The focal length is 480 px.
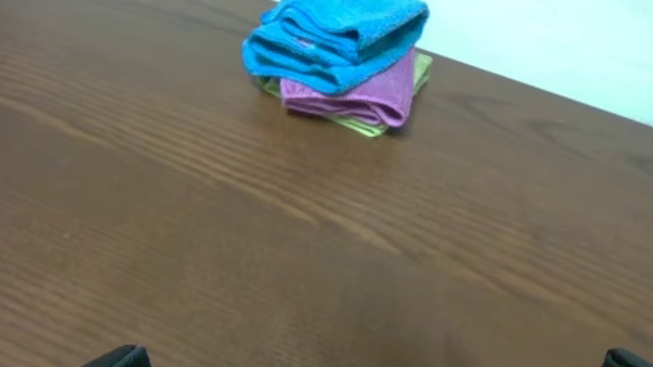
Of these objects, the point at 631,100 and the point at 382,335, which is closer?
the point at 382,335

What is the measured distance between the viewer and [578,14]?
21.28 inches

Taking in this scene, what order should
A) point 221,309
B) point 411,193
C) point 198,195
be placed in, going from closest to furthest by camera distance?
point 221,309
point 198,195
point 411,193

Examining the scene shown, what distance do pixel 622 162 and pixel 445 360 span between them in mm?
332

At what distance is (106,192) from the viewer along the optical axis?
32.7 centimetres

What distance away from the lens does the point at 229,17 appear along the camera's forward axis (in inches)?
22.38

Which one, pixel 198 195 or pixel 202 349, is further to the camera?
pixel 198 195

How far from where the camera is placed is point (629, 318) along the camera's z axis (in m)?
0.308

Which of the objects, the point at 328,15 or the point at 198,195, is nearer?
the point at 198,195

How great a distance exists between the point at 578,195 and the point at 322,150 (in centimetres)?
22.9

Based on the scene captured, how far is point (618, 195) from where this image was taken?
0.419 metres

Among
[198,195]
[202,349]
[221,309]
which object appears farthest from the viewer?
[198,195]

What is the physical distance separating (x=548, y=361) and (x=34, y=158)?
0.357 metres

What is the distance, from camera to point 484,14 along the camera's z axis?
580 mm

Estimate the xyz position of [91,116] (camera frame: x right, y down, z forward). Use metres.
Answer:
(-0.178, -0.051, 0.386)

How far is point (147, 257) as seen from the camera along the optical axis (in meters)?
0.292

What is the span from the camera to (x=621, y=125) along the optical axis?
1.741 ft

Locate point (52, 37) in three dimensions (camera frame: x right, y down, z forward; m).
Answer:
(-0.250, -0.133, 0.469)

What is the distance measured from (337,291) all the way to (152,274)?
107 millimetres

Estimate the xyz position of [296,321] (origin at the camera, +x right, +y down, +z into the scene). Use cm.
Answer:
(-1.7, 7.8, 27.1)

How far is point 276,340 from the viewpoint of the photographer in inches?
10.26

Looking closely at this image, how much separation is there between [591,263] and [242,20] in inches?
17.48

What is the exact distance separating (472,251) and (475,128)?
17.5 cm
